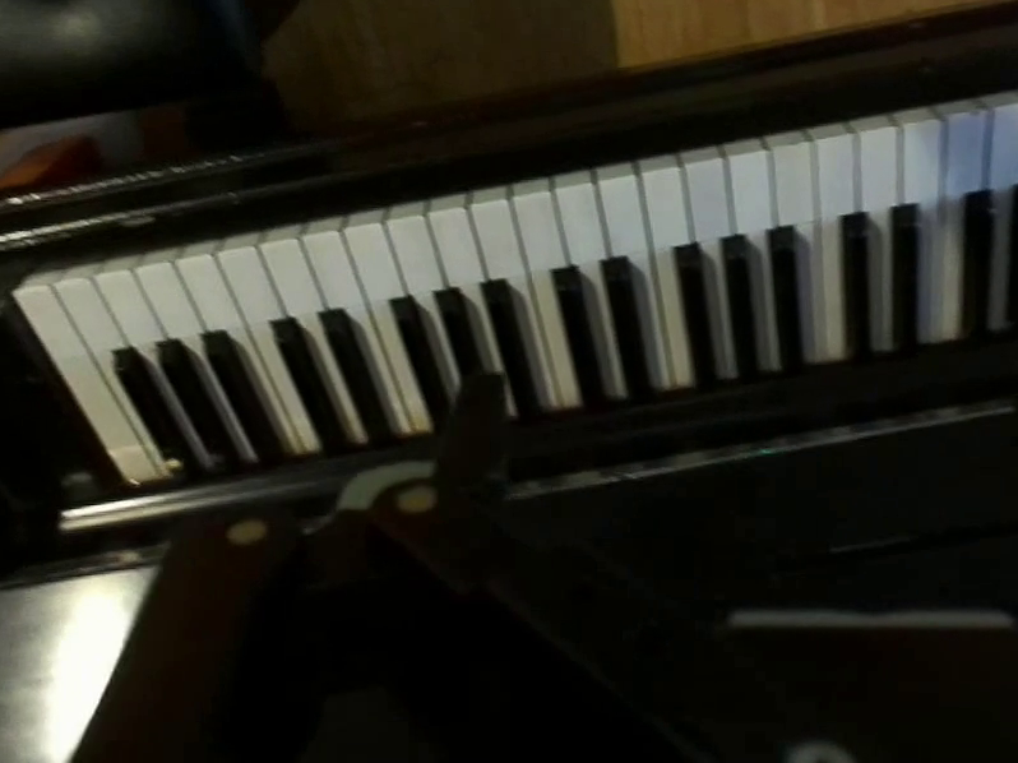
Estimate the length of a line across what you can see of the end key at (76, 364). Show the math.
True span ≈ 13.8 cm
Edge pixels: (27, 282), (142, 473)
Apparent span = √((142 − 27)² + (473 − 282)²) = 223 px
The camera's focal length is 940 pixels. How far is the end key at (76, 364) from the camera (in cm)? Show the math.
Distance = focal length × true span ÷ apparent span = 940 × 13.8 ÷ 223 = 58.2 cm
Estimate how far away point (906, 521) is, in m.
0.53
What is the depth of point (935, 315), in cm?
56.0
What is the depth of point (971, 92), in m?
0.51
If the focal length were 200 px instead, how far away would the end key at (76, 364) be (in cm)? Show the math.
Distance = focal length × true span ÷ apparent span = 200 × 13.8 ÷ 223 = 12.4 cm
